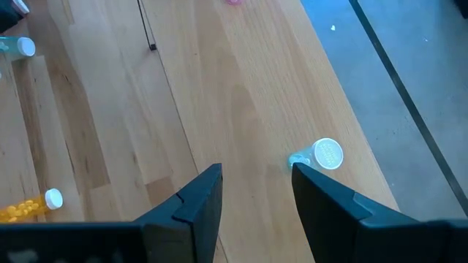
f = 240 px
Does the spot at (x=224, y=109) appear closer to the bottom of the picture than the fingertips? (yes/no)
No.
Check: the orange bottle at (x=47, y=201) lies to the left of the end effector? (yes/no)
yes
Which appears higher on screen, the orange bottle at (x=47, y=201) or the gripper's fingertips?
The gripper's fingertips are higher in the image.
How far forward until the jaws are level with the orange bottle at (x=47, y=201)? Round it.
7 inches or so.
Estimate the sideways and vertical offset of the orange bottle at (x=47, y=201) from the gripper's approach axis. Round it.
The gripper should go 11 inches to the left and 6 inches down.
